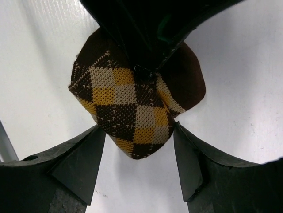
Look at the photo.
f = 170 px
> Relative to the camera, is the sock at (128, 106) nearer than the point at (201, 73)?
yes
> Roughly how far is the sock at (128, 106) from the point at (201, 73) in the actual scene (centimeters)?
about 6.9 cm
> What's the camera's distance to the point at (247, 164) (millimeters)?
about 65 mm
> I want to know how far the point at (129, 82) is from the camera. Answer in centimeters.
about 12.0 cm
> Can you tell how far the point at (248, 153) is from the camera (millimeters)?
about 178 mm
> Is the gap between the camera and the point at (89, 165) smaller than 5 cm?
no
